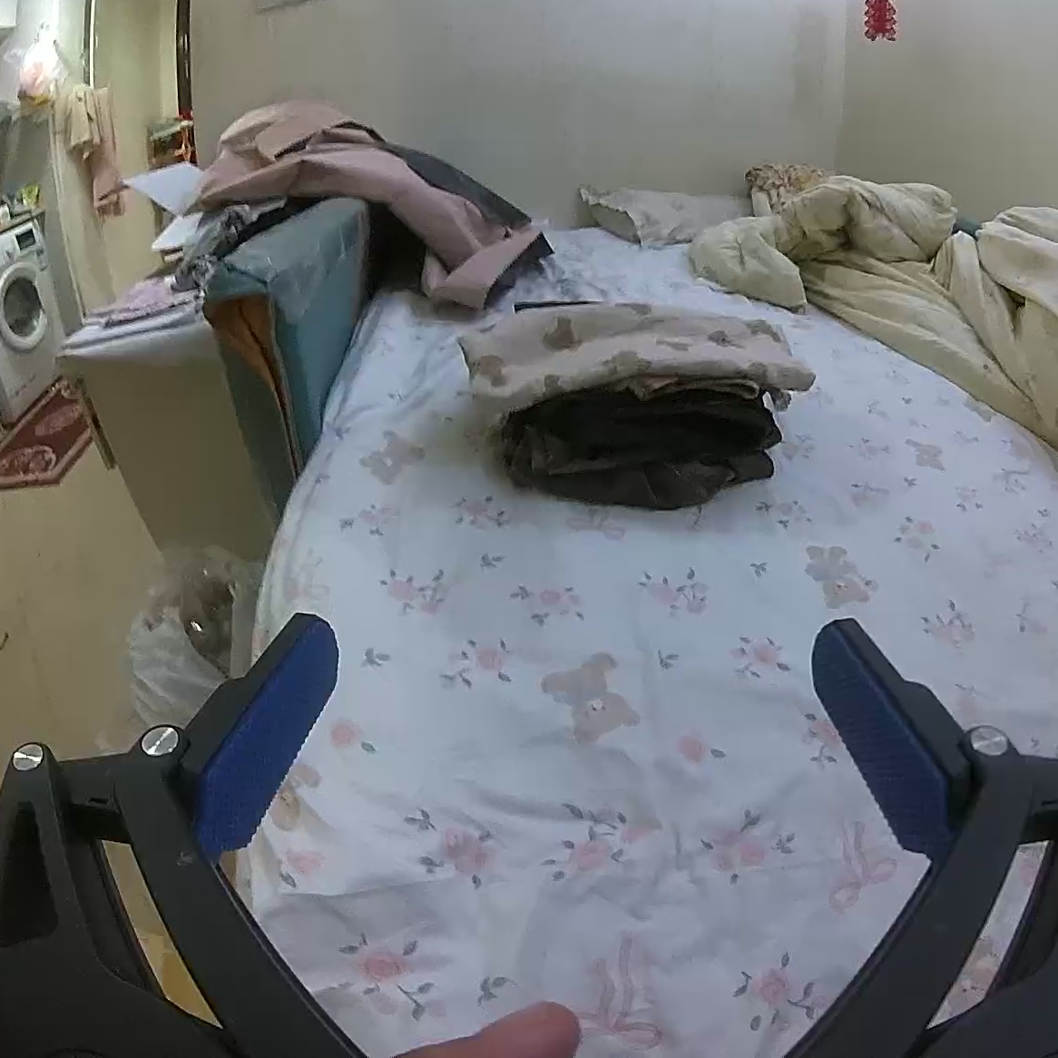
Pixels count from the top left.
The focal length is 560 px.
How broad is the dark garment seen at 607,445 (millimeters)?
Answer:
101mm
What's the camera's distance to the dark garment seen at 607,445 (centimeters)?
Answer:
48cm
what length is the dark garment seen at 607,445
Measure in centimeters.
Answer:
26cm
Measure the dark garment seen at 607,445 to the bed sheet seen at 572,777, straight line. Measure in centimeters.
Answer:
28cm
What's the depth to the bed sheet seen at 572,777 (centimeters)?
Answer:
28cm
